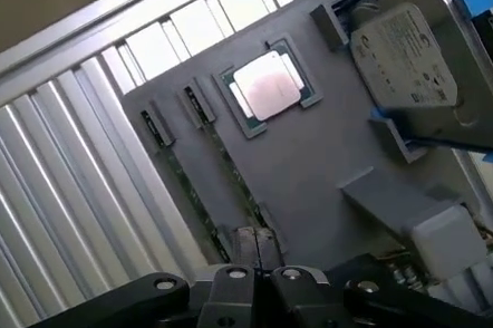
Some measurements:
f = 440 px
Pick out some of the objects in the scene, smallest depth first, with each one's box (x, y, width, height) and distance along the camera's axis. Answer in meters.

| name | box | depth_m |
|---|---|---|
| gray plastic block | [408, 205, 81, 75] | 0.201 |
| gray plastic block | [342, 168, 112, 75] | 0.263 |
| gray plastic block | [370, 117, 57, 47] | 0.306 |

